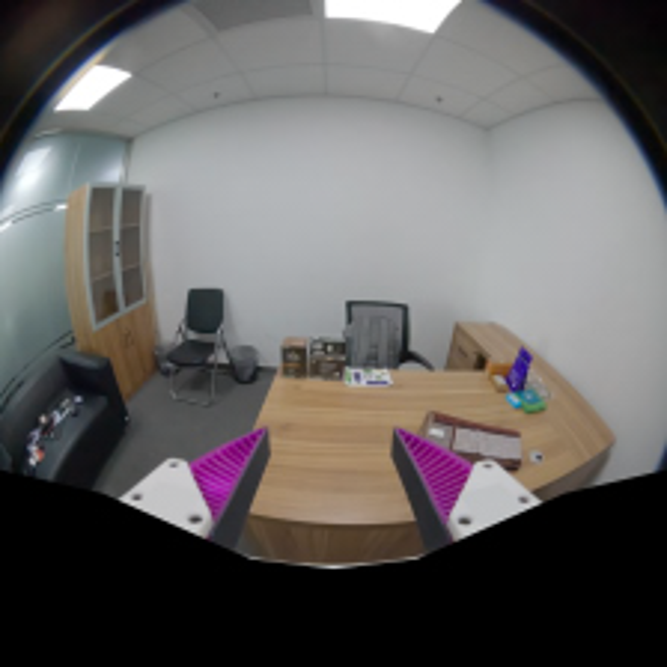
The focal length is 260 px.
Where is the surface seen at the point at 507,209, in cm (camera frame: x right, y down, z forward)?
(142.2, -100.3, 159.2)

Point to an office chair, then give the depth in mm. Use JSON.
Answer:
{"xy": [200, 329], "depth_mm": 2032}

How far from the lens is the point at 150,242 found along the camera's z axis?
1844mm

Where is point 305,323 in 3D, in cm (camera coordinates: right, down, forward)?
(-23.8, -7.9, 216.4)

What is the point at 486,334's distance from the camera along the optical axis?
1607 mm

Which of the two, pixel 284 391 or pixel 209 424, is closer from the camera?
pixel 284 391

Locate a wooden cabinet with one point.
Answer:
(114,275)

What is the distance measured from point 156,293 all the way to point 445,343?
9.072 feet

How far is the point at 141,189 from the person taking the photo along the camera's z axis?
4.774 feet

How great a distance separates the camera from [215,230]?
185.1 cm

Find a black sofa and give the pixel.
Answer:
(61,424)

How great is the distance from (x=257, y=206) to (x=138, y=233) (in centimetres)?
112.7

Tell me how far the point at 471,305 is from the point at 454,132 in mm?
1593

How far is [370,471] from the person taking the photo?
62.0 centimetres

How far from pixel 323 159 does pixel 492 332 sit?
181.3cm

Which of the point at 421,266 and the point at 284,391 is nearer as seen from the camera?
the point at 284,391

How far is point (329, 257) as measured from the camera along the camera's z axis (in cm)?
196.7

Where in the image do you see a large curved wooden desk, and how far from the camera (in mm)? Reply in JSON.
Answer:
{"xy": [334, 433], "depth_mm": 760}

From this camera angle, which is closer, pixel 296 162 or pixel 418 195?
pixel 296 162

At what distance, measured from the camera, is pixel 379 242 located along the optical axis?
6.323 feet

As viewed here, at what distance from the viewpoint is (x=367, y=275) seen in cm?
202.6
